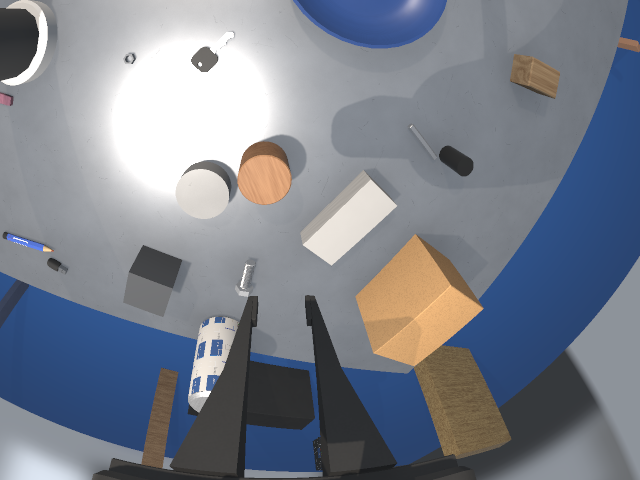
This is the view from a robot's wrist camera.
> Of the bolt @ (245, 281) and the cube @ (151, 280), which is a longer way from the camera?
the bolt
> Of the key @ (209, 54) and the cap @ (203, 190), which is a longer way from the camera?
the cap
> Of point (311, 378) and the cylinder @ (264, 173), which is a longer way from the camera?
point (311, 378)
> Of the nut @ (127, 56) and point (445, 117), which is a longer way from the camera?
point (445, 117)
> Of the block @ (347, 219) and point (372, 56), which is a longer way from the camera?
the block @ (347, 219)
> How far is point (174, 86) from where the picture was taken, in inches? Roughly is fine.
9 inches
